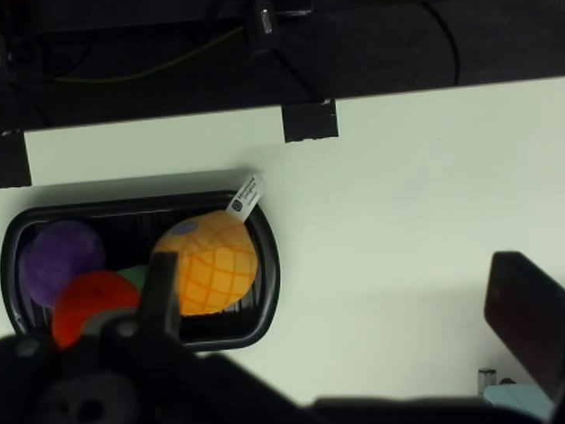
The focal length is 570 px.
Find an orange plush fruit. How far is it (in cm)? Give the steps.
Position in the image: (217, 268)
Edge pixels: (188, 219), (231, 305)
Size in pixels = sqrt((231 - 188)^2 + (305 - 219)^2) = 96 px
Physical size ≈ 8.1 cm
Depth = focal length * physical size / size in pixels = 570 * 8.1 / 96 = 48.1 cm
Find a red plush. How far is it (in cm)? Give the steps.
Position in the image: (93, 294)
Edge pixels: (51, 323), (128, 279)
Size in pixels = sqrt((128 - 51)^2 + (323 - 279)^2) = 89 px
Physical size ≈ 7.1 cm
Depth = focal length * physical size / size in pixels = 570 * 7.1 / 89 = 45.5 cm
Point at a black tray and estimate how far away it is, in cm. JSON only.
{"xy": [128, 228], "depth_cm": 53.3}
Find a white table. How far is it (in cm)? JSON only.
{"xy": [381, 198], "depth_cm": 54.3}
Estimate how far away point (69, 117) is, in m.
1.319
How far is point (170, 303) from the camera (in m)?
0.130
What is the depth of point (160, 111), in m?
1.316
